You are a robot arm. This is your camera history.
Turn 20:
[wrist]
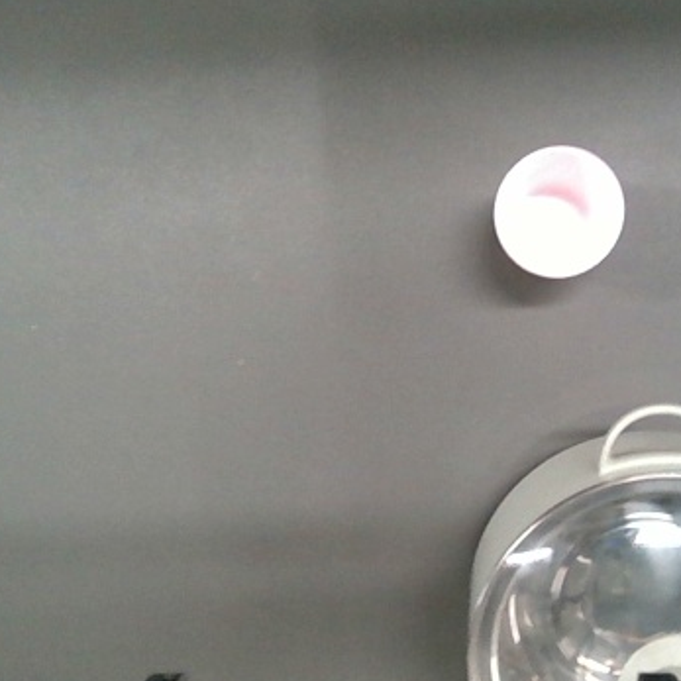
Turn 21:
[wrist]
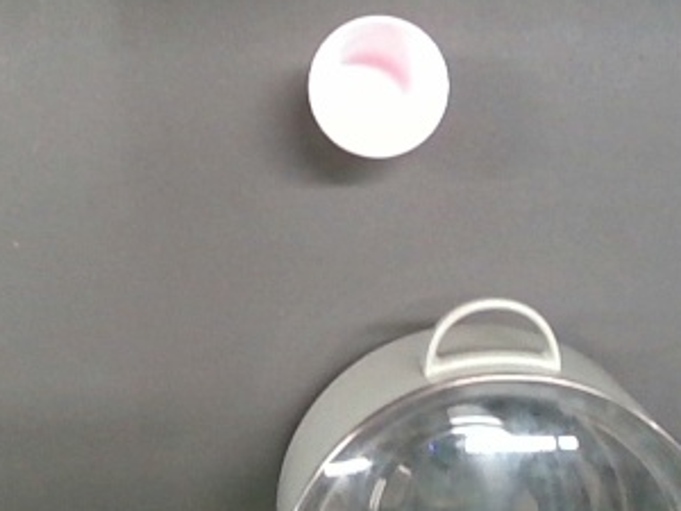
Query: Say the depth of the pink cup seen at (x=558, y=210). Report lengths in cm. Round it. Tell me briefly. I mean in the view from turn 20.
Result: The range from the camera to the pink cup seen at (x=558, y=210) is 52 cm.
